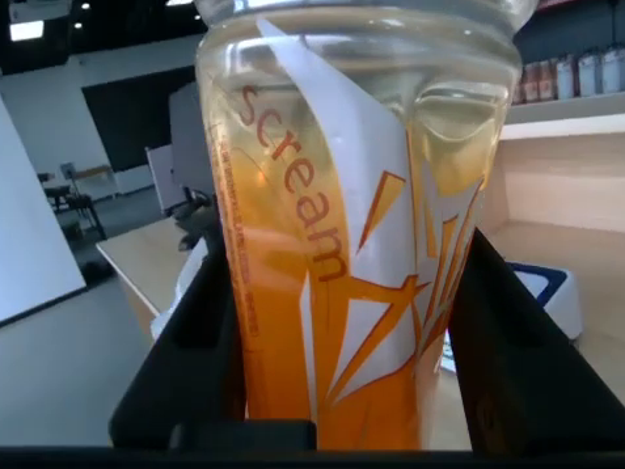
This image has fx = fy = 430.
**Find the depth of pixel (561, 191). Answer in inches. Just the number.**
23.0

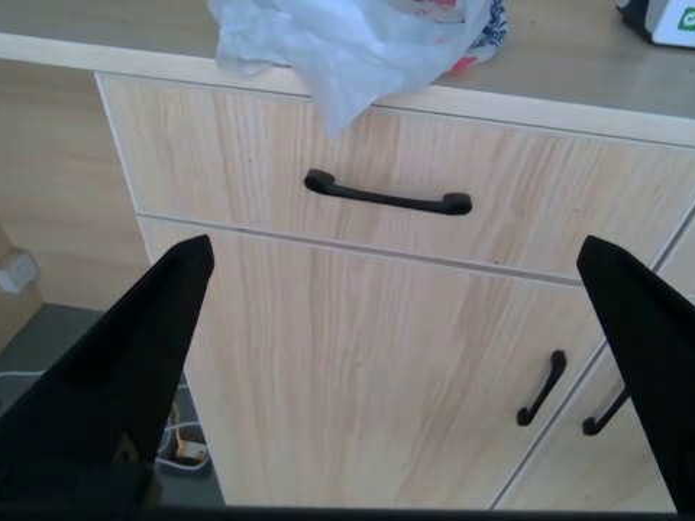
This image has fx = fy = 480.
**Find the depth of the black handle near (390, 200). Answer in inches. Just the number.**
13.9

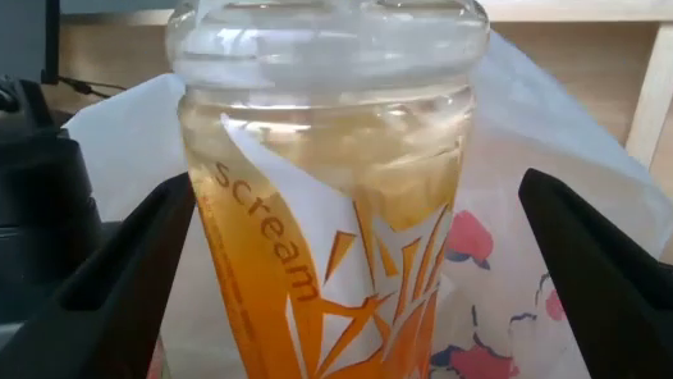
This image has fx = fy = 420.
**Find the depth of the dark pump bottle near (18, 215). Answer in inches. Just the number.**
3.9

